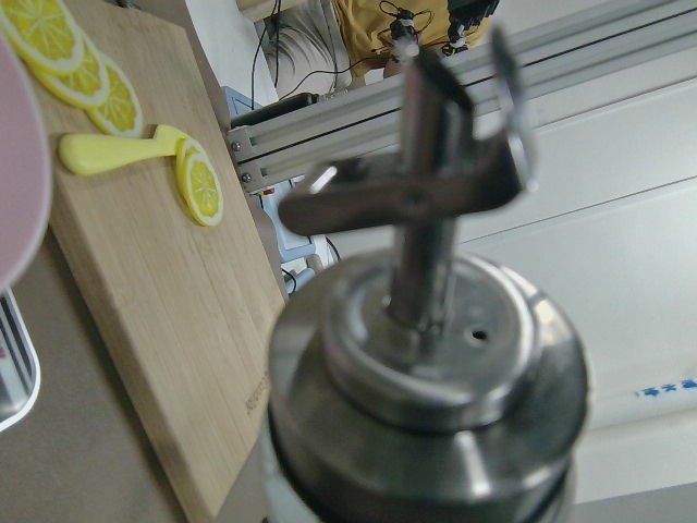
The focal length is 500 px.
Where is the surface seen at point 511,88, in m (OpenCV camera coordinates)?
(0.034, -0.036, 0.106)

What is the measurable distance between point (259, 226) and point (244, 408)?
21.1cm

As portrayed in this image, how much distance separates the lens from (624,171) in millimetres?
2205

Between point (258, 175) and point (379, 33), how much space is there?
3.221 feet

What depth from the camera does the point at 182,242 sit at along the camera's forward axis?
35.2cm

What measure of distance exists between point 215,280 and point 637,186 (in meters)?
2.306

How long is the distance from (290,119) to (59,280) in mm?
303

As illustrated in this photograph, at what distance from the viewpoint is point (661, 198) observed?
7.229 ft

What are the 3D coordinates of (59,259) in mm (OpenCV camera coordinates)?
(-151, 0, 261)

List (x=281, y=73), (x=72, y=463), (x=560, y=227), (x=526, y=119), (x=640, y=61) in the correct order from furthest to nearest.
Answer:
(x=560, y=227) → (x=281, y=73) → (x=640, y=61) → (x=72, y=463) → (x=526, y=119)

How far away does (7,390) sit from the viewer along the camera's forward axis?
0.190 meters

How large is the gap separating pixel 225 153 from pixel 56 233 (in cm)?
23.3

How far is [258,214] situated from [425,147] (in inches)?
17.43

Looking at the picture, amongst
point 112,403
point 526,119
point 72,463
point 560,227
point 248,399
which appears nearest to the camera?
point 526,119

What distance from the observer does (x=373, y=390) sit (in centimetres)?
11.5

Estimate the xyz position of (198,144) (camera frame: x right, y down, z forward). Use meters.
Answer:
(-0.120, -0.092, 0.400)

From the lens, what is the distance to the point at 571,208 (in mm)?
2277

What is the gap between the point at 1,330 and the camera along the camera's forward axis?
0.194 m

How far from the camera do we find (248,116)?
2.038 ft

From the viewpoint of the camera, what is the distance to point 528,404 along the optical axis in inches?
4.66

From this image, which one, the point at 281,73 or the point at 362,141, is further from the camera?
the point at 281,73

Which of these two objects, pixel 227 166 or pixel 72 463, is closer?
pixel 72 463

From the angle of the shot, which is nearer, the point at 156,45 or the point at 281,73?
the point at 156,45
